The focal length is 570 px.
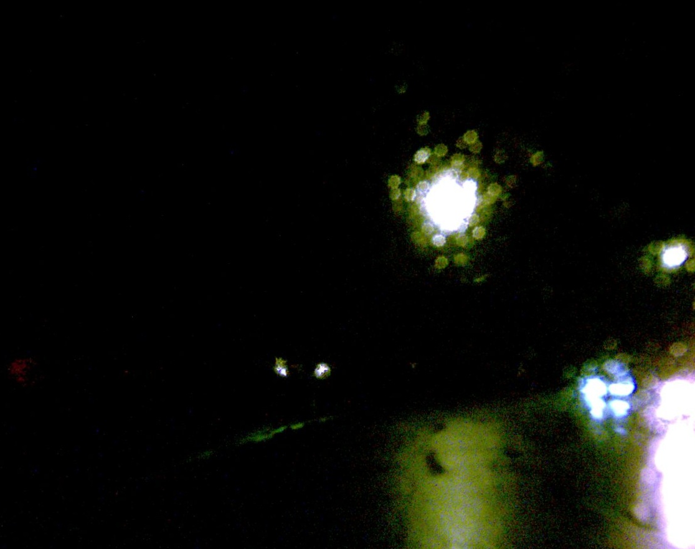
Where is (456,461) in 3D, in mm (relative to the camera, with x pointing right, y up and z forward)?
(2109, -3405, 10028)

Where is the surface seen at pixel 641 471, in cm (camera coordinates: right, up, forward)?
(473, -308, 865)

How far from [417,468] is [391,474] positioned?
1.94ft

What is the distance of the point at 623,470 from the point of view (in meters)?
8.85

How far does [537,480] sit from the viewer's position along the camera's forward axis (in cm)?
816

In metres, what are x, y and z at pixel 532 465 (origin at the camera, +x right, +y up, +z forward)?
(3.28, -3.26, 9.38)

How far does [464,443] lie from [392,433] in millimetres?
2940

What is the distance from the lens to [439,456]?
10.7 m

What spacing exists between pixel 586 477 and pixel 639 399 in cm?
2374

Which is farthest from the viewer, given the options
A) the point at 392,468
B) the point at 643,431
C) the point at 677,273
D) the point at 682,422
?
the point at 677,273

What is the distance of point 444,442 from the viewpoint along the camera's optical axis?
12599 millimetres

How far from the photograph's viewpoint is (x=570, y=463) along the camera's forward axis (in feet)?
31.3

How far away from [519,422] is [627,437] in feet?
16.3

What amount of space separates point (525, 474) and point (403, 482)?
6.85 ft

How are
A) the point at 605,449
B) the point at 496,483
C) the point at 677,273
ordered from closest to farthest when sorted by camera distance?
the point at 496,483, the point at 605,449, the point at 677,273

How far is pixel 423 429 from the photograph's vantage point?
53.1 ft

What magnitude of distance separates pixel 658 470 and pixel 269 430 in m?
9.31

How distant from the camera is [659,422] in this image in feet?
54.1

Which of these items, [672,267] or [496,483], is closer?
[496,483]

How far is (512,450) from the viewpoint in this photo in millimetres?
11418

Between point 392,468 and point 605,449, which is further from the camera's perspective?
point 605,449

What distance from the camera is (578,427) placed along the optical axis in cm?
1565
